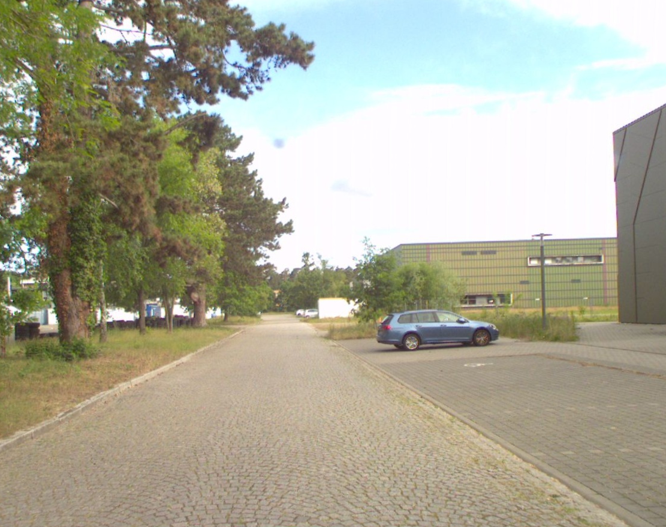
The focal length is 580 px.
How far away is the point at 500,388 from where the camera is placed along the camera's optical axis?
11.7 metres

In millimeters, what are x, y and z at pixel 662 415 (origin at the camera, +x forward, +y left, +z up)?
(8538, -4489, -2105)

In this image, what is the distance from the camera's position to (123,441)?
6800 mm

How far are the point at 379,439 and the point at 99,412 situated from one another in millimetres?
5141

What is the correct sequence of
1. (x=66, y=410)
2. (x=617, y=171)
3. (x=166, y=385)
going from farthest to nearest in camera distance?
1. (x=617, y=171)
2. (x=166, y=385)
3. (x=66, y=410)

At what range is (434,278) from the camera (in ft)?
232

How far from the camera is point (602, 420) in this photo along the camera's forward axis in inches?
328

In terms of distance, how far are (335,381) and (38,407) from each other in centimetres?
629

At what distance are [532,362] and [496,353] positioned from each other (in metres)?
3.06

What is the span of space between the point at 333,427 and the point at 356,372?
289 inches

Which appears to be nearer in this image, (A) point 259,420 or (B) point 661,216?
(A) point 259,420

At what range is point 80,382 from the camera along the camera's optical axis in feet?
36.2

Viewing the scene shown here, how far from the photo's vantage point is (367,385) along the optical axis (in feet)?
39.7

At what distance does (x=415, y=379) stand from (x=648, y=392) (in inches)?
183

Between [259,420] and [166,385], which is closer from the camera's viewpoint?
[259,420]

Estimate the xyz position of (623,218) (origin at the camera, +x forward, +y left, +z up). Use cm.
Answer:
(3213, -1460, 217)

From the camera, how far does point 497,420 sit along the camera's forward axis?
8480 millimetres

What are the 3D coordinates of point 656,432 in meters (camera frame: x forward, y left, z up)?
(7.50, -3.89, -2.07)

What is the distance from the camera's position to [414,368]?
628 inches

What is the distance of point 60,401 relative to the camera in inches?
376

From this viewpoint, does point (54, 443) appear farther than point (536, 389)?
No

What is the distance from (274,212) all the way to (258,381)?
26.6 meters

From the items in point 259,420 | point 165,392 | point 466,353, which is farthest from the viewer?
point 466,353
